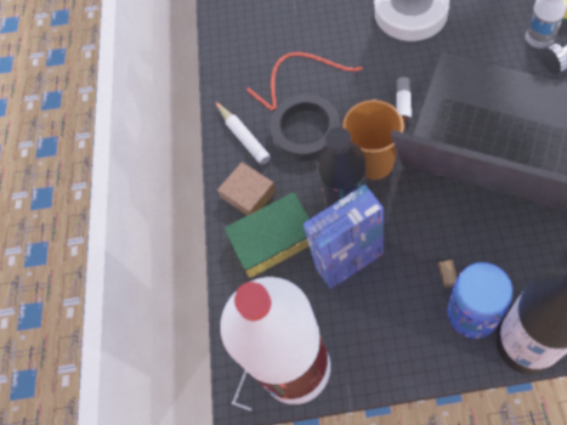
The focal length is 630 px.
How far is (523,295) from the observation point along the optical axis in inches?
25.28

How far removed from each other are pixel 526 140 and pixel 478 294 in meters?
0.300

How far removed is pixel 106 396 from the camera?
75.2 cm

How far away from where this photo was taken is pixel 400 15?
994mm

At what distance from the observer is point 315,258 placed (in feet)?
2.694

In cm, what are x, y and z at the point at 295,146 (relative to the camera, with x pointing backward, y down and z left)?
(-93.4, -9.8, -1.8)

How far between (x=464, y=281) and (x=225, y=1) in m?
0.665

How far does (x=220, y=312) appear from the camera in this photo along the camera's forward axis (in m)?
0.874

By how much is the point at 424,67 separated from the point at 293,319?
22.14 inches

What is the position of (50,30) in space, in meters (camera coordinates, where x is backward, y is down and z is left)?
(-2.080, -0.589, 0.751)

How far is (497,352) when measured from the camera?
0.799 m

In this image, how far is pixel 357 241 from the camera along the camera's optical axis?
30.34 inches

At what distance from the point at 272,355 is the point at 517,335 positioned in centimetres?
28.6

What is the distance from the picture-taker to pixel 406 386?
0.800m
